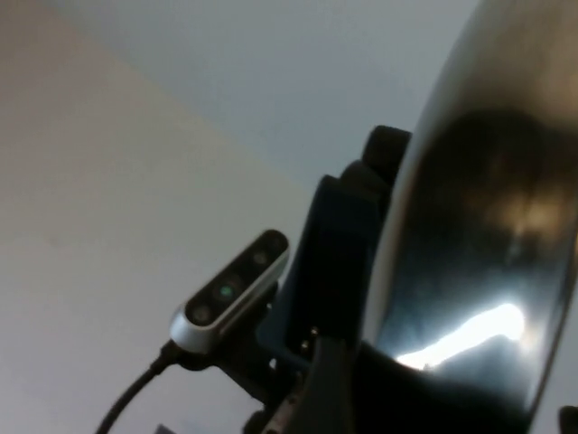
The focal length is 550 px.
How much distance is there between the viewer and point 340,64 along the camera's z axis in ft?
2.535

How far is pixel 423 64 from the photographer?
69.6 centimetres

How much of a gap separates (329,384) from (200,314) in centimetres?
14.2

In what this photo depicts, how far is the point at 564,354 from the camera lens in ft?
2.487

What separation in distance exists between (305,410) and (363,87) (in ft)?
2.448

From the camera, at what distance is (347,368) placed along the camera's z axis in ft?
0.324

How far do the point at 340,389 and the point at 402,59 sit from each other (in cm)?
67.6

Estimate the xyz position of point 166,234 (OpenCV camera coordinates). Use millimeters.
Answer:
(-191, 9, 867)

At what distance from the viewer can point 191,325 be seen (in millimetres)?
227

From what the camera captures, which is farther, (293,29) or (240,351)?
(293,29)

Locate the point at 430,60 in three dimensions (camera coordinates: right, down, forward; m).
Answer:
(0.177, -0.209, 0.683)

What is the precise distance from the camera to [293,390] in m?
0.234

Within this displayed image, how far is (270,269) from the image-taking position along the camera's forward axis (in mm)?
221

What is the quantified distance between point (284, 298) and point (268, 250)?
21 mm

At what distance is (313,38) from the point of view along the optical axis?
0.757 meters

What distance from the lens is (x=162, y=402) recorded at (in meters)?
0.734

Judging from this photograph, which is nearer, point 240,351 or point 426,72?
point 240,351

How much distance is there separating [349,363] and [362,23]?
66.0cm

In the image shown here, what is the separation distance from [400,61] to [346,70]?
90mm

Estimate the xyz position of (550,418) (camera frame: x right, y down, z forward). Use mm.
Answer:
(337, 243, 707)
